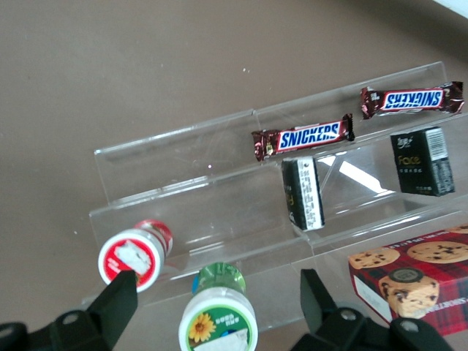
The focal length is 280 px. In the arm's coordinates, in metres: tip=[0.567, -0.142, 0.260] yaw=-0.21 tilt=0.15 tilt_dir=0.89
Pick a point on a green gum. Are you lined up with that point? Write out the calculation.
Green gum: pixel (217, 315)
Where the gripper would land: (220, 213)
Offset right in the image ~ -0.002 m
Offset up in the image ~ -0.041 m
Image right, in the arm's axes = (cos(yaw), sin(yaw)) = (cos(-0.21), sin(-0.21)) = (0.978, -0.208)
Image up, in the arm's axes = (-sin(yaw), cos(yaw)) = (0.208, 0.978)
Move = offset right * image right + offset up * image up = -0.002 * (0.978, -0.208) + (-0.041) * (0.208, 0.978) = (-0.010, -0.040) m
Goal = tip + move = (0.567, -0.142) + (-0.010, -0.040) = (0.557, -0.182) m
Length of the move = sqrt((-0.010)**2 + (-0.040)**2) = 0.041 m
Lined up (within 0.02 m)? 0.041 >= 0.02, so no
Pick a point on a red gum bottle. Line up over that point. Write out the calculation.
Red gum bottle: pixel (135, 254)
Where the gripper would land: (220, 213)
Offset right in the image ~ -0.075 m
Offset up in the image ~ -0.014 m
Image right, in the arm's axes = (cos(yaw), sin(yaw)) = (cos(-0.21), sin(-0.21)) = (0.978, -0.208)
Image up, in the arm's axes = (-sin(yaw), cos(yaw)) = (0.208, 0.978)
Move = offset right * image right + offset up * image up = -0.075 * (0.978, -0.208) + (-0.014) * (0.208, 0.978) = (-0.076, 0.002) m
Goal = tip + move = (0.567, -0.142) + (-0.076, 0.002) = (0.491, -0.140) m
Length of the move = sqrt((-0.076)**2 + 0.002**2) = 0.076 m
Lined up before moving (within 0.02 m)? 0.076 >= 0.02, so no
